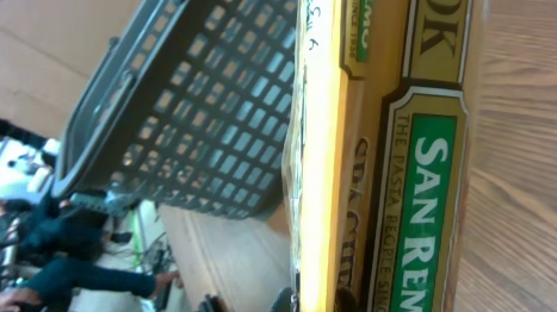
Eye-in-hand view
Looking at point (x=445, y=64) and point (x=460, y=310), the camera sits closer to point (x=445, y=64).
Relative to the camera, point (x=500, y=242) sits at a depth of 33.1 cm.
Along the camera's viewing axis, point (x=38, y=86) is 80.0 cm out.
